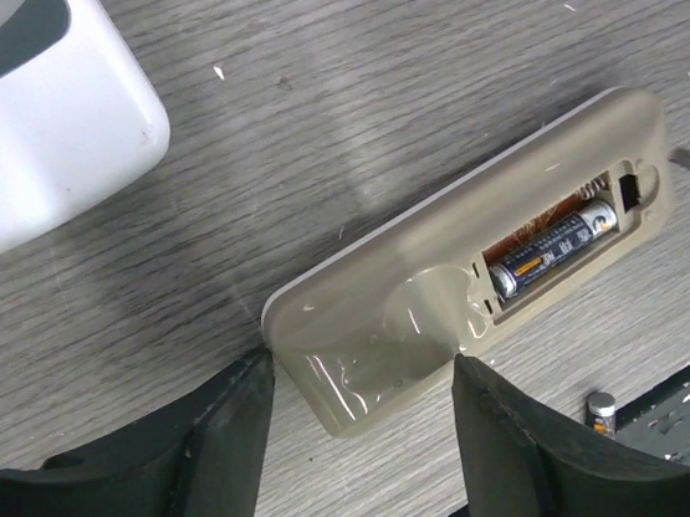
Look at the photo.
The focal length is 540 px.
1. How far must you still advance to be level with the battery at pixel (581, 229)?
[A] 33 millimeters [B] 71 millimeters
A
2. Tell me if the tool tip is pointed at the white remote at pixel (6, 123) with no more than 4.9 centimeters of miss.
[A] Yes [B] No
B
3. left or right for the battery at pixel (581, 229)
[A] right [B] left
A
